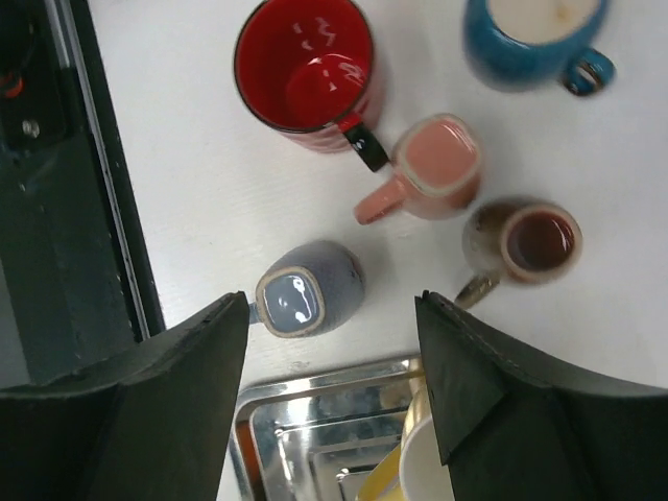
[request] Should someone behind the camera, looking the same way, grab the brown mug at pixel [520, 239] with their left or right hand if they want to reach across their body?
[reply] Left.
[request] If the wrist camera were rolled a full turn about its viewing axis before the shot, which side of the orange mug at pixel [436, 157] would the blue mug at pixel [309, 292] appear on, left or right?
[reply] Left.
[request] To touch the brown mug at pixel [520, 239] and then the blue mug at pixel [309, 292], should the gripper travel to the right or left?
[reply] Left.
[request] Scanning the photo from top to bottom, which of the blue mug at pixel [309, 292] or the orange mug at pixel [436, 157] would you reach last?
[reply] The blue mug.
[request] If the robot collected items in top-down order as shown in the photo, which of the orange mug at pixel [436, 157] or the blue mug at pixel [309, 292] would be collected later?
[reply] The blue mug.
